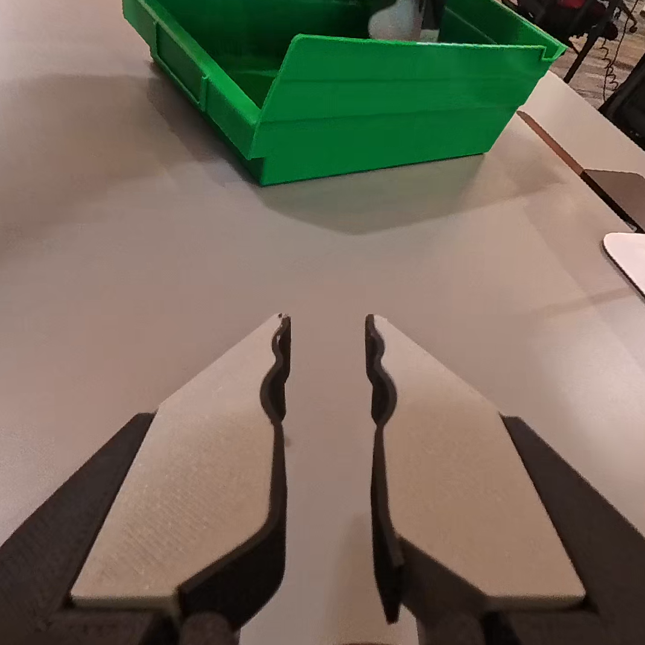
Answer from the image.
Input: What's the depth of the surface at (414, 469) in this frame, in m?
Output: ~0.080 metres
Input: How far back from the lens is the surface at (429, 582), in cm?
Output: ~6.5 centimetres
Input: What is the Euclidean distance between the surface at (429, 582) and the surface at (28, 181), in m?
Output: ~0.322 metres
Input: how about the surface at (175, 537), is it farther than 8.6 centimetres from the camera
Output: No
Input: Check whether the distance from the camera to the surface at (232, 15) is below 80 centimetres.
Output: Yes
